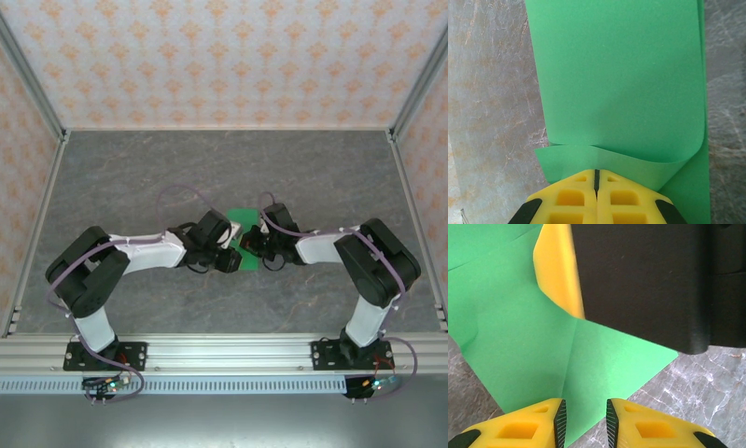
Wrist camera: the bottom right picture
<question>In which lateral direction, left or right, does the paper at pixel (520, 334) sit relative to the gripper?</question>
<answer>left</answer>
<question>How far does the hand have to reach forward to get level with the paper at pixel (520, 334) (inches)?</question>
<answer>0.6</answer>
